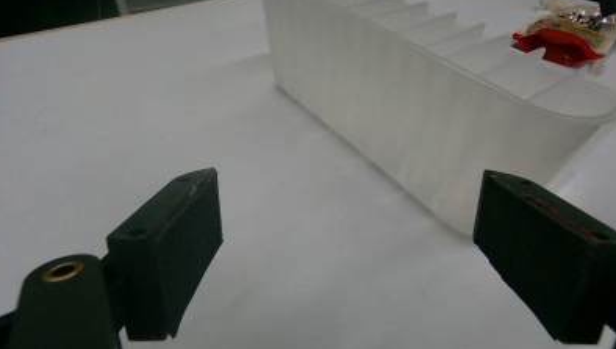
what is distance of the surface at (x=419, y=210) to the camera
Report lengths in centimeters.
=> approximately 20.2 centimeters
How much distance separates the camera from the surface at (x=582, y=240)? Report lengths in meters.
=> approximately 0.062 meters
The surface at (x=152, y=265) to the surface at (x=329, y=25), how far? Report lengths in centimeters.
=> approximately 17.3 centimeters
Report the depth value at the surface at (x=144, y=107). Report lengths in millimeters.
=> approximately 267 millimeters
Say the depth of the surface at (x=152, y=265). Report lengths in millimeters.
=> approximately 66 millimeters
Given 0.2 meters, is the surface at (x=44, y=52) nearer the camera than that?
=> no
